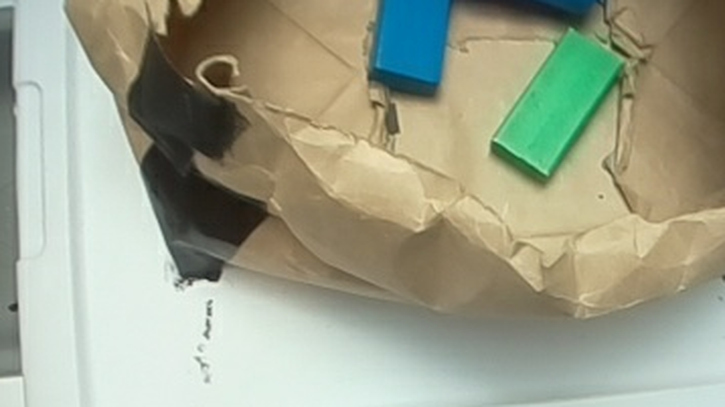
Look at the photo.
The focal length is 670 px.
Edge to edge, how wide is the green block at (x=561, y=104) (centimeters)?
3.0cm
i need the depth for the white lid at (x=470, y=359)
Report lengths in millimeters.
283mm
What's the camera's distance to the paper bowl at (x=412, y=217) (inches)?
7.2in
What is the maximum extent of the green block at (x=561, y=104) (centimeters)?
6.5cm
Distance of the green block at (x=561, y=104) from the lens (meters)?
0.287m
